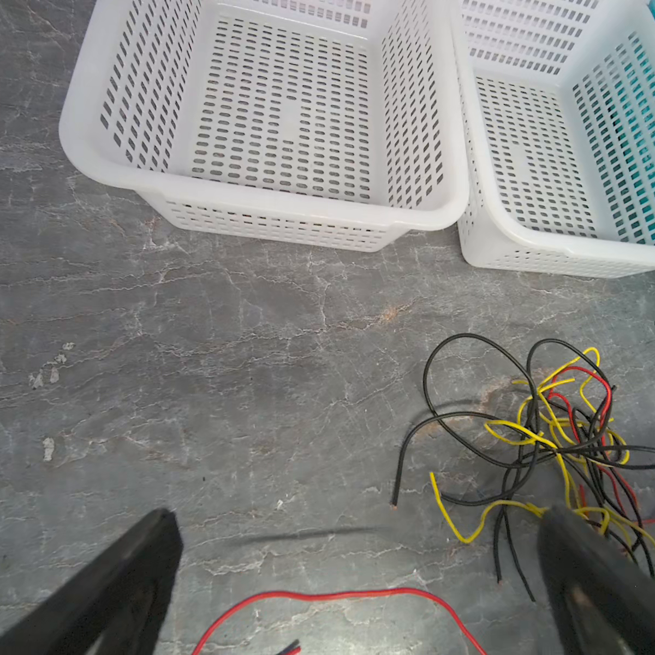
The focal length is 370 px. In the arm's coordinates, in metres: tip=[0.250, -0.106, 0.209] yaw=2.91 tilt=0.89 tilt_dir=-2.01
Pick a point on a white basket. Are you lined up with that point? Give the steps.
White basket: at (231, 103)
Spot straight below the gripper: (284, 505)
Offset right in the picture: about -0.075 m
Offset up in the picture: about 0.345 m
Picture right, in the arm's axes = (cos(yaw), sin(yaw)) = (cos(2.91), sin(2.91)) = (-0.973, 0.230)
Picture up, in the arm's axes = (-sin(yaw), cos(yaw)) = (-0.230, -0.973)
Move = offset right * picture right + offset up * picture up = -0.075 * (-0.973, 0.230) + 0.345 * (-0.230, -0.973) = (-0.006, -0.353) m
Goal = tip + move = (0.250, -0.106) + (-0.006, -0.353) = (0.244, -0.459) m
Length of the move = sqrt((-0.006)^2 + (-0.353)^2) = 0.353 m
Lined up (within 0.02 m)? 0.353 >= 0.02, so no
